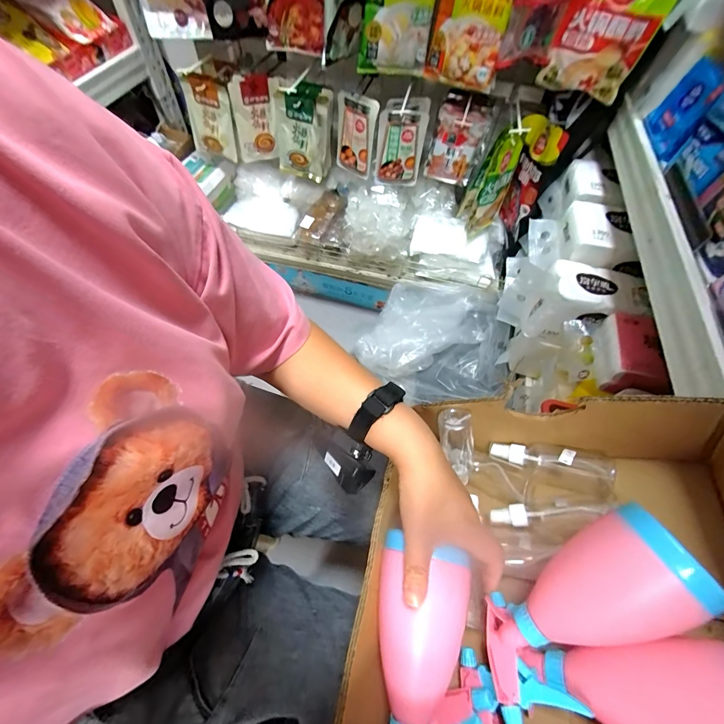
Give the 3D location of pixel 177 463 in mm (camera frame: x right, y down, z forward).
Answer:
(-112, 61, 203)

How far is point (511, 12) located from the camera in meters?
0.601

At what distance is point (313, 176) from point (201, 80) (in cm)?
31.9

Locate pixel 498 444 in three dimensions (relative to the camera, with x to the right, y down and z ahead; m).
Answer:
(0.173, 0.105, 0.427)

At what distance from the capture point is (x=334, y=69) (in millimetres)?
1000

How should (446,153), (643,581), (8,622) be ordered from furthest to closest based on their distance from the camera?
(446,153) > (643,581) > (8,622)

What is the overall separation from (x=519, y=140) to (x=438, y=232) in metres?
0.298

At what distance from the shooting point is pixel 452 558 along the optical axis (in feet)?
0.967

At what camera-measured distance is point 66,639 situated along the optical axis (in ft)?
0.503

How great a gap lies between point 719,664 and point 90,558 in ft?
1.351

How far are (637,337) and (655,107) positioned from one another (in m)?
0.462

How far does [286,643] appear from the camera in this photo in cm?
35.7

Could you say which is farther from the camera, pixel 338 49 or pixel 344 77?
pixel 344 77

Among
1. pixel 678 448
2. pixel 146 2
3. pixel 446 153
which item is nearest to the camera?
pixel 678 448

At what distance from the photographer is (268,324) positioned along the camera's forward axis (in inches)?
12.33

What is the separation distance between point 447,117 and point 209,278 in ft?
2.843

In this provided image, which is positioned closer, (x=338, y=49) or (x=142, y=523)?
(x=142, y=523)

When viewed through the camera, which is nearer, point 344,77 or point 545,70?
point 545,70

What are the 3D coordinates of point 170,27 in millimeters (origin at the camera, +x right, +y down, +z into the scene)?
(-408, -712, 715)

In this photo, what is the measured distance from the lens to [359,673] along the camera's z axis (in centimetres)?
28.9

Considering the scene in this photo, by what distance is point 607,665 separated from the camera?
272 millimetres

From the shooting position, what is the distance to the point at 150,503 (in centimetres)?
20.0

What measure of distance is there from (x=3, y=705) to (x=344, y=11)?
1007 millimetres
